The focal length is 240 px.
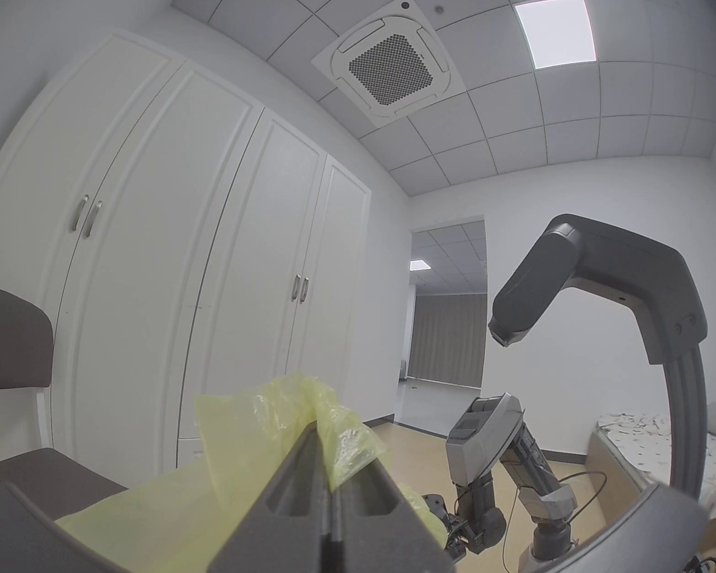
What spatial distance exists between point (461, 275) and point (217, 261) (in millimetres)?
5654

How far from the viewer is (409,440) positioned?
79.38 inches

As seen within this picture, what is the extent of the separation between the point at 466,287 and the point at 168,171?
6110 millimetres

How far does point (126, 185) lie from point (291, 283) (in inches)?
27.08

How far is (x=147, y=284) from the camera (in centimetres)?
52.5

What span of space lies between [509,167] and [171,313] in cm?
321.8

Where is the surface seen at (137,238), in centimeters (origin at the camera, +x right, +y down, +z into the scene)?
(-62.6, -15.3, 50.5)

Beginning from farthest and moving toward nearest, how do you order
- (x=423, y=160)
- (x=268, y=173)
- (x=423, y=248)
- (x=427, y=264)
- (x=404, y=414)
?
(x=427, y=264) → (x=423, y=248) → (x=404, y=414) → (x=423, y=160) → (x=268, y=173)

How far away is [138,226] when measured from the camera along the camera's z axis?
0.506 meters

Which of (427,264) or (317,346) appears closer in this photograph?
(317,346)

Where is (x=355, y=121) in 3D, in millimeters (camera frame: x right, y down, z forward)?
(11, -1655, 2131)

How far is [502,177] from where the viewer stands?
244.0 cm

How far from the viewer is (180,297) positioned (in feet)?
1.976

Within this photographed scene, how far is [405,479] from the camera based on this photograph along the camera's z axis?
1.283 m

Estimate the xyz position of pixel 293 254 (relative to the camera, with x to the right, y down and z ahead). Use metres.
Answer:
(-0.267, -0.136, 0.966)

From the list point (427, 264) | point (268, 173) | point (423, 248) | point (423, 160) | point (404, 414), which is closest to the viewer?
point (268, 173)

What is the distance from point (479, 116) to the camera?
71.72 inches

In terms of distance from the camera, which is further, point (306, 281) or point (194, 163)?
point (306, 281)

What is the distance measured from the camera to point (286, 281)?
93.0 cm

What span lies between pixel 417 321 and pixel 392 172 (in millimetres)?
4071

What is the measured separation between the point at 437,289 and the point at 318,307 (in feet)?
17.064

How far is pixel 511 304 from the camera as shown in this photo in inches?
6.29

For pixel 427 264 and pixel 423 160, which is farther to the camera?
pixel 427 264
